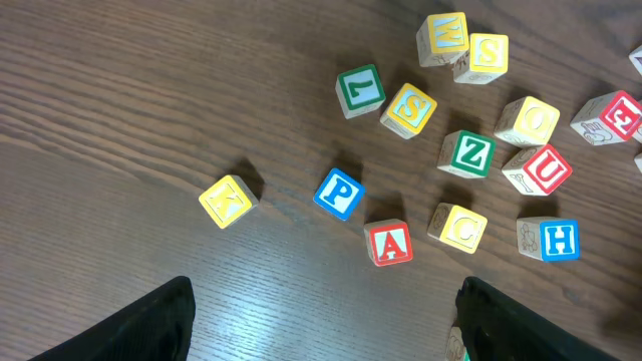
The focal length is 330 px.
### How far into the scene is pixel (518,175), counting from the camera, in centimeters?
It's about 26.2 cm away.

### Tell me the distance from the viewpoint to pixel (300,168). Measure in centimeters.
That's 27.6 cm.

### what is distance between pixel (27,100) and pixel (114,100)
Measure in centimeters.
Estimated: 7.3 cm.

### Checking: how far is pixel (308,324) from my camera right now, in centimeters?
Close to 27.4 cm.

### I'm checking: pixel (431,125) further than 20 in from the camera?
no

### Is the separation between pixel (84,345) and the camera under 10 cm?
yes

